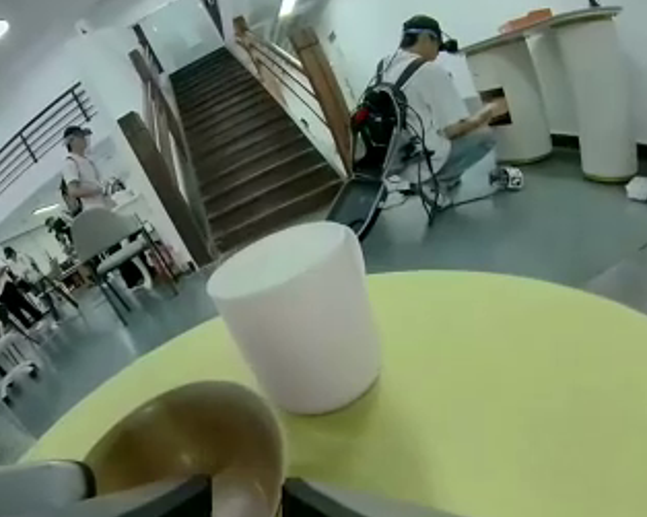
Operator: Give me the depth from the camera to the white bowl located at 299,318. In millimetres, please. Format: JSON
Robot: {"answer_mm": 142}
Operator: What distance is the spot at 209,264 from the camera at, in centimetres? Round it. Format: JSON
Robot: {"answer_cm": 229}
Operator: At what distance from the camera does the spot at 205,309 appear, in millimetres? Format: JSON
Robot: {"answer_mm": 1583}
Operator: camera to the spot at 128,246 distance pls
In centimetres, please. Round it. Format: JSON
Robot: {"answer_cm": 186}
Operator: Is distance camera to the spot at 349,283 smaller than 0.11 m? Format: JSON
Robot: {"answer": false}
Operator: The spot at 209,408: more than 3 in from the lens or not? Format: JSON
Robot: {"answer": true}
